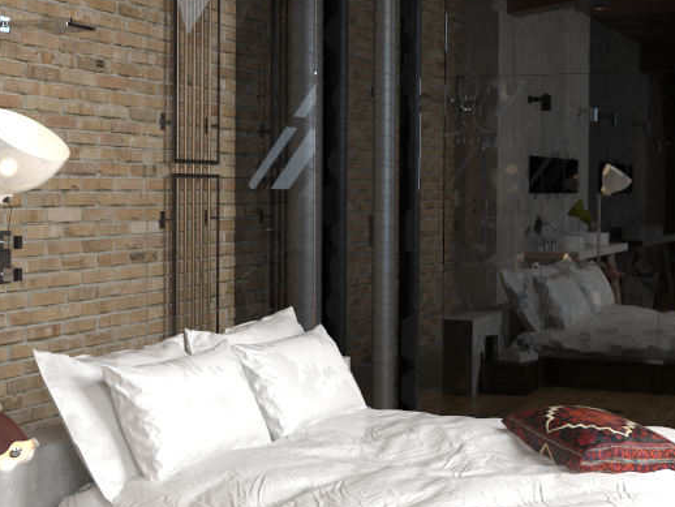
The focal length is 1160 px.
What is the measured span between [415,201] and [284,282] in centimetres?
128

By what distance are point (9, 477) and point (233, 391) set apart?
2.70 ft

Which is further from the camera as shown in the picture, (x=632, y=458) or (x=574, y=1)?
(x=574, y=1)

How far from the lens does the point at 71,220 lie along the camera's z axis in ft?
14.3

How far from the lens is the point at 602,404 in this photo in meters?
6.28

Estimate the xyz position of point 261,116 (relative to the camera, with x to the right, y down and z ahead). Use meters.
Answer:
(-0.36, -0.65, 5.52)

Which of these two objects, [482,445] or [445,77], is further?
[445,77]

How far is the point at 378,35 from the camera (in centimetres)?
652

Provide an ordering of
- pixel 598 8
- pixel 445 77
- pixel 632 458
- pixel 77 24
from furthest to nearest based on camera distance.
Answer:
pixel 445 77 > pixel 598 8 > pixel 77 24 > pixel 632 458

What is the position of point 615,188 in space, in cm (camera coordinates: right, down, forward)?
(151, -35, 618)

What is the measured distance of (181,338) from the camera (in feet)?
15.4

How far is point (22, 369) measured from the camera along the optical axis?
13.7 feet

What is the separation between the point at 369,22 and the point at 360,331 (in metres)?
1.84

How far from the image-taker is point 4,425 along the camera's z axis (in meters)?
3.41

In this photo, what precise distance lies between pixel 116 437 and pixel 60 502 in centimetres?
34

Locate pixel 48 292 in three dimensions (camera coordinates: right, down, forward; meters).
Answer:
(-1.03, 0.14, 4.28)

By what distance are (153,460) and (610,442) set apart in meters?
1.53

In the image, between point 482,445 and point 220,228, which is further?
point 220,228

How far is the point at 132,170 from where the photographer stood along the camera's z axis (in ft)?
15.3

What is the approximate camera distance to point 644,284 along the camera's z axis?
613cm

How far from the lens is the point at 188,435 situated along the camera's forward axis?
3958 mm

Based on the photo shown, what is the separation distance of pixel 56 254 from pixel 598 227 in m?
3.11

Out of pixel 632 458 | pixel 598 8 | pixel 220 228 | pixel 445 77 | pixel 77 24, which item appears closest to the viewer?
pixel 632 458
